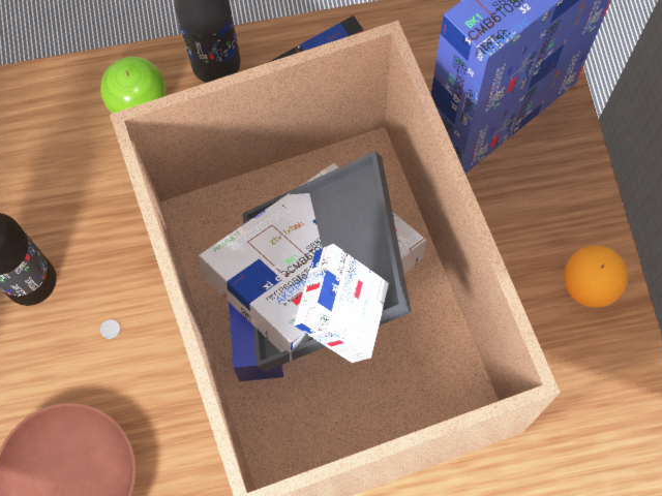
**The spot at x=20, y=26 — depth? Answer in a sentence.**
Judging by eye, the spot at x=20, y=26 is 87.2 inches from the camera.

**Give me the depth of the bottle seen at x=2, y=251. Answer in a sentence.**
The photo places the bottle seen at x=2, y=251 at a depth of 42.8 inches.

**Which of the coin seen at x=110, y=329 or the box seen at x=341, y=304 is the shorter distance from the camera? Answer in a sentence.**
Comparing the coin seen at x=110, y=329 with the box seen at x=341, y=304, the nearer to the camera is the box.

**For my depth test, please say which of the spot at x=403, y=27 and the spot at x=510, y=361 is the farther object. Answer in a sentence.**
Between the spot at x=403, y=27 and the spot at x=510, y=361, the more distant from the lens is the spot at x=403, y=27.

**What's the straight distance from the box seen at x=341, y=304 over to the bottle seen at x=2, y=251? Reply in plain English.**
Straight-line distance, the box seen at x=341, y=304 to the bottle seen at x=2, y=251: 13.8 inches.

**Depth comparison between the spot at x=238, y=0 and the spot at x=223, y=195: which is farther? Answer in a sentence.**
Of the pair the spot at x=238, y=0 and the spot at x=223, y=195, the one farther out is the spot at x=238, y=0.

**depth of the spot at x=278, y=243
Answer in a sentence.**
The camera is separated from the spot at x=278, y=243 by 44.5 inches.

